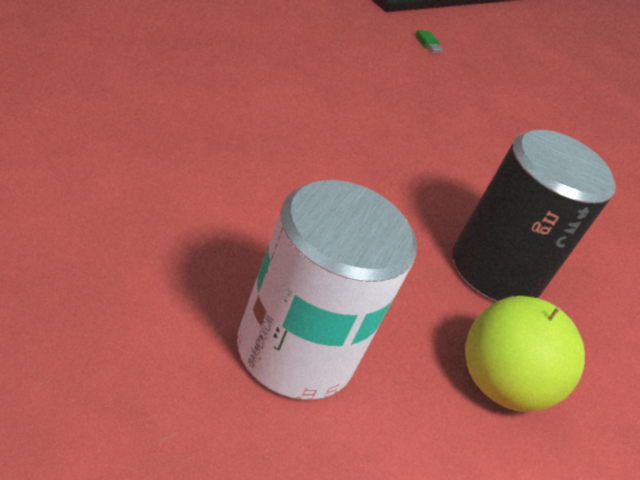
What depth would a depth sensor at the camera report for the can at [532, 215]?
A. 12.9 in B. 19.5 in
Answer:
B
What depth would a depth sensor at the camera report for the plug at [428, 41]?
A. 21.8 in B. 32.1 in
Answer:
B
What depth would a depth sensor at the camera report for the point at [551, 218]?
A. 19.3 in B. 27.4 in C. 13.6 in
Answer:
A
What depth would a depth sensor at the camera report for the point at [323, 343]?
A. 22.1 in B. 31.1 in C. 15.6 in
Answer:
C
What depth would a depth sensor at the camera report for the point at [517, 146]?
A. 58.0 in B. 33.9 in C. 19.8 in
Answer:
C
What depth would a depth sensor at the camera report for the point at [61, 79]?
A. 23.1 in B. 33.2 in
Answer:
A
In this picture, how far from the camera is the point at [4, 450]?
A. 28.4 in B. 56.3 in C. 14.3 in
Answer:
C
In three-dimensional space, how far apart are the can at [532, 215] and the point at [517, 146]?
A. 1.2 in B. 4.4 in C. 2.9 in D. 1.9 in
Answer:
D
